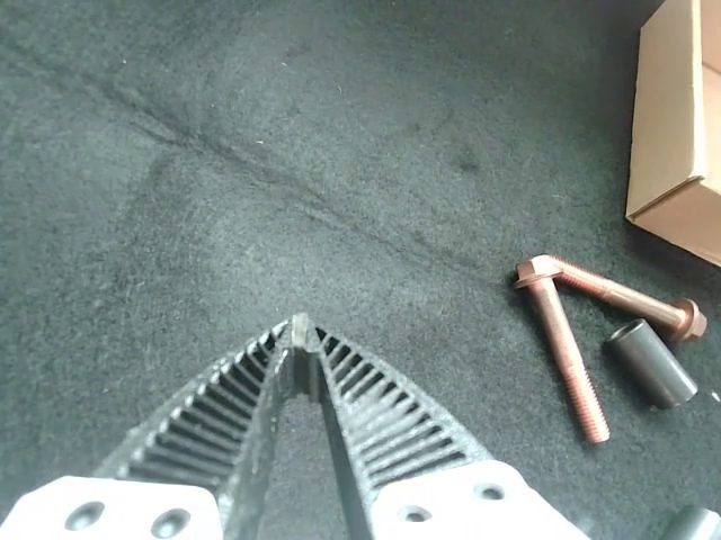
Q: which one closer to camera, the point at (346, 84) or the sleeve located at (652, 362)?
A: The sleeve located at (652, 362) is closer.
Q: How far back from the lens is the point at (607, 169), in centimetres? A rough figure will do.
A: That's 26 centimetres.
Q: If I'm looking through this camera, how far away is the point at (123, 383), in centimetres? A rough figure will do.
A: Roughly 15 centimetres from the viewpoint.
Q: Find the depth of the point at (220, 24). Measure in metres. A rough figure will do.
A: Around 0.22 metres.
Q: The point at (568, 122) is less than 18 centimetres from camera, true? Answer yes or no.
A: No
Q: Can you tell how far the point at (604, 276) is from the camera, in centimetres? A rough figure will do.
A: Roughly 23 centimetres from the viewpoint.
